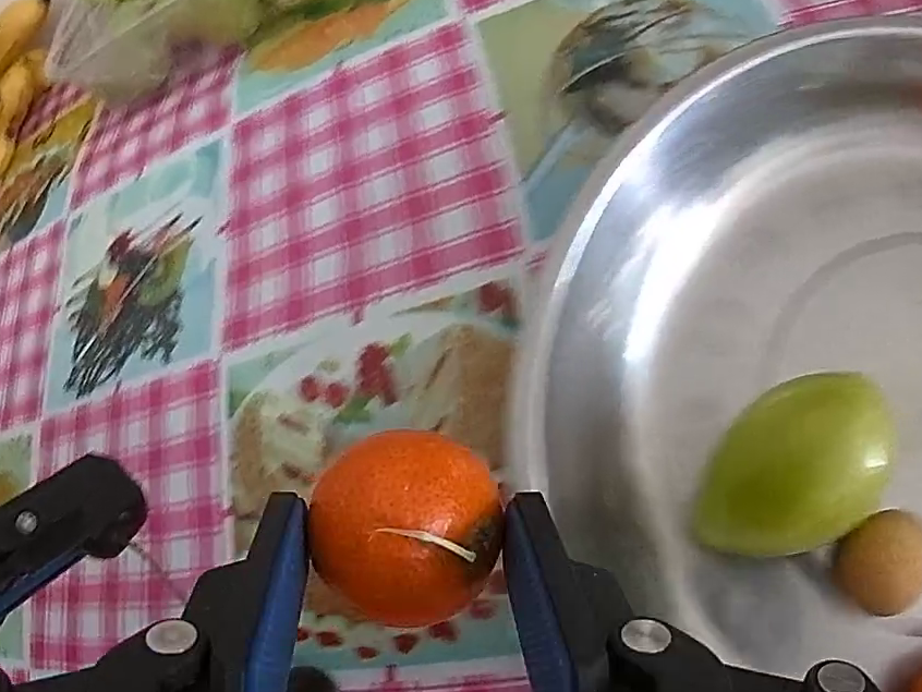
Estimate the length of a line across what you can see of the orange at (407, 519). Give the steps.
Actual size ≈ 3.8 cm
Edges: (407, 428), (407, 629)
Size in pixels = 629 - 428 = 201 px
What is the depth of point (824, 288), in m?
0.17
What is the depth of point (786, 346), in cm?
16.8
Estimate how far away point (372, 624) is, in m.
0.19
